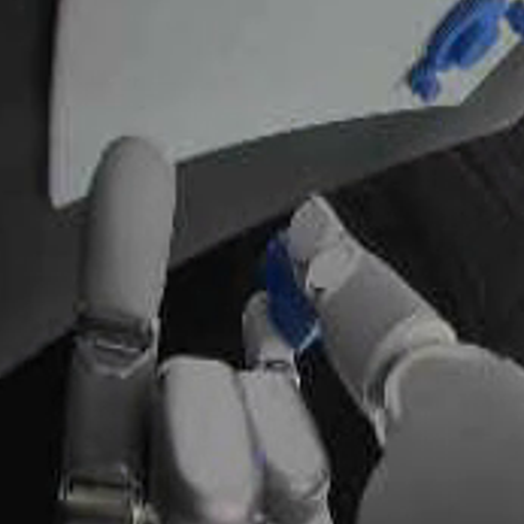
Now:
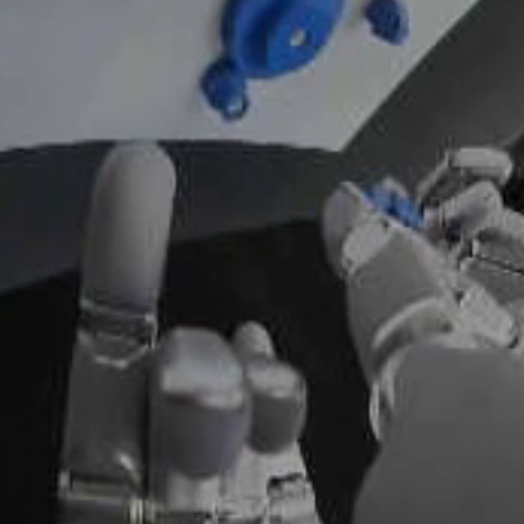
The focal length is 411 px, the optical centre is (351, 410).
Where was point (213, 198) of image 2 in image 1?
[375, 148]
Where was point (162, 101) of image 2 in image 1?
[380, 88]
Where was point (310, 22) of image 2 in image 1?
[485, 34]
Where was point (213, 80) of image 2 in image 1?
[416, 76]
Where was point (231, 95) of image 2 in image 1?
[430, 84]
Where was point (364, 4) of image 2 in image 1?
[508, 10]
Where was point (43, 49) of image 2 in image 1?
[336, 60]
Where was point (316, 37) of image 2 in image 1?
[487, 44]
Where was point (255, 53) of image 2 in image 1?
[453, 58]
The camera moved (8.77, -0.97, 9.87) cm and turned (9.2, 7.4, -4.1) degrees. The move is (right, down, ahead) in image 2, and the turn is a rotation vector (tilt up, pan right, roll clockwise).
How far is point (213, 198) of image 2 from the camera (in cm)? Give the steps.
In image 1: (375, 148)
Lens distortion: too large to triangulate
Depth: about 27.6 cm
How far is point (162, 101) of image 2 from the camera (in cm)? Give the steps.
In image 1: (380, 88)
Lens distortion: too large to triangulate
Depth: about 16.4 cm
